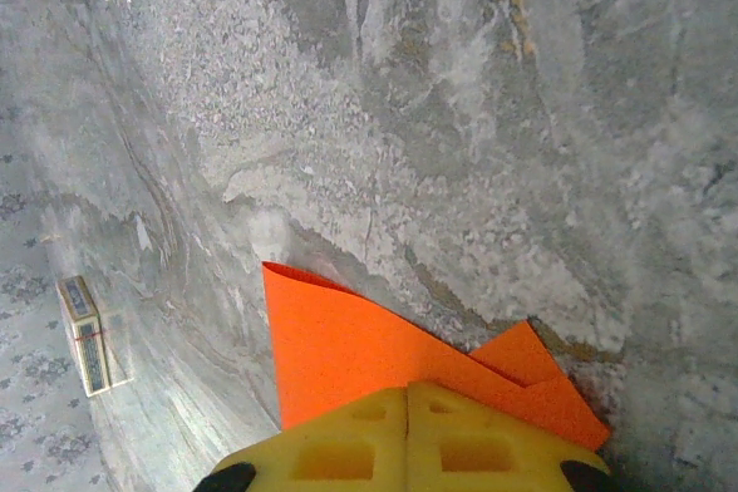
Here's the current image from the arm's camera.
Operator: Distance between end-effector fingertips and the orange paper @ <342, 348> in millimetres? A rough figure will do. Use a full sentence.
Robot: Distance from the claw tips to the orange paper @ <342, 348> is estimated at 24 millimeters.
